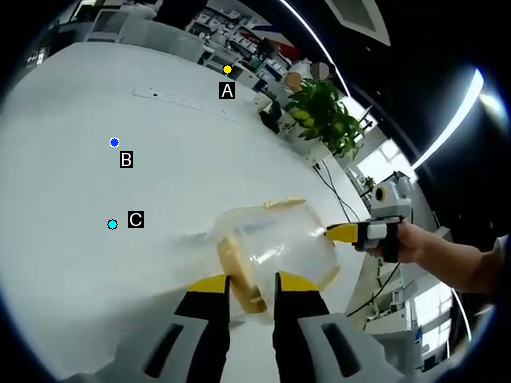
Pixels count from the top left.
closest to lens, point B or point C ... point C
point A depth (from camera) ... 230.2 centimetres
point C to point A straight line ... 316.9 centimetres
